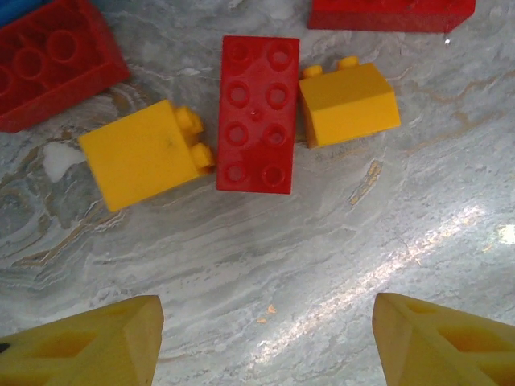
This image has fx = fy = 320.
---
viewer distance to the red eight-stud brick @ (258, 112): 13 centimetres.
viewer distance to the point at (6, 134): 15 centimetres.
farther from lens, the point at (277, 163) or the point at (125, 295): The point at (125, 295).
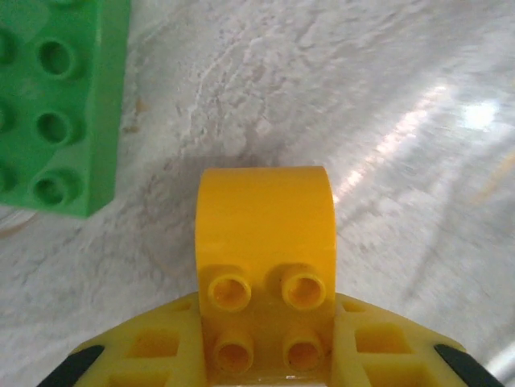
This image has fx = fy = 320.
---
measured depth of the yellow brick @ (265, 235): 7 centimetres.
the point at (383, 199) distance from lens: 11 centimetres.
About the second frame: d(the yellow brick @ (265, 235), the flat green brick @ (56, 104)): 6 centimetres.
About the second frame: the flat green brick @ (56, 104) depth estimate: 8 centimetres.
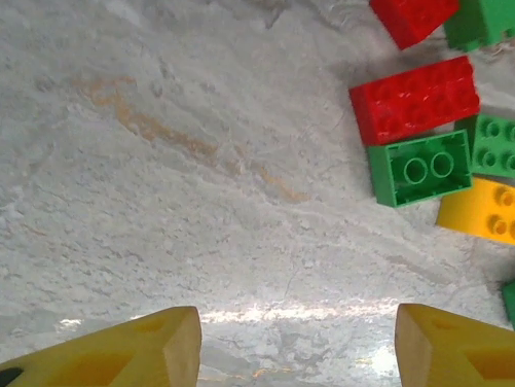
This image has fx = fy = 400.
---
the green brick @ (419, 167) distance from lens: 20 centimetres.
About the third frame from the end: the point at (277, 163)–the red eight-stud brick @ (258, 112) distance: 2 centimetres.
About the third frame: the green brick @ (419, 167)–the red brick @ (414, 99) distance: 3 centimetres.
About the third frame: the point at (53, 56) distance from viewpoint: 18 centimetres.
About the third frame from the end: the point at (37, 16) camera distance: 13 centimetres.
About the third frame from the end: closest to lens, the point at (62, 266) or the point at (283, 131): The point at (283, 131).
